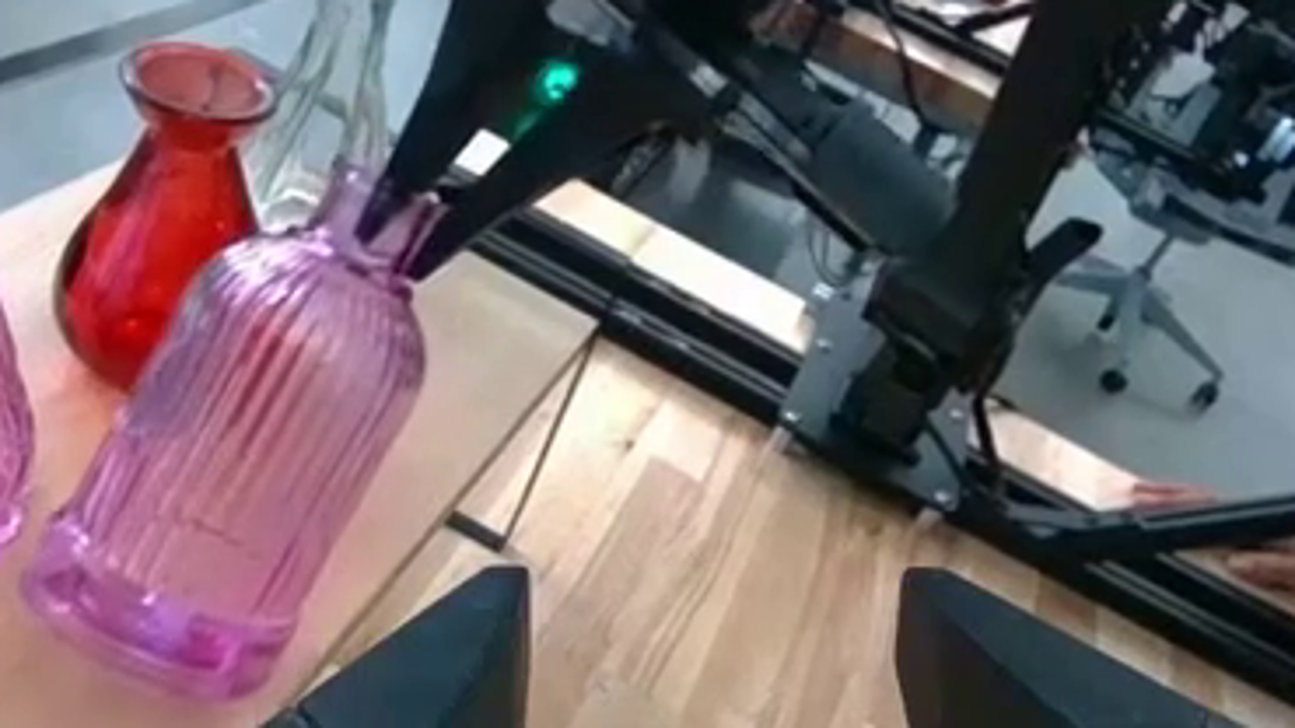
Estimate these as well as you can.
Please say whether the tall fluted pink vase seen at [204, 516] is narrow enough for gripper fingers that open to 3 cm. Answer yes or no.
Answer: no
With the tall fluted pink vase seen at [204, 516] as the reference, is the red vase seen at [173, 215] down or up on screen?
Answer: up
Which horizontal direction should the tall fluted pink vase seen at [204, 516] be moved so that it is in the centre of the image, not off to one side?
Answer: right
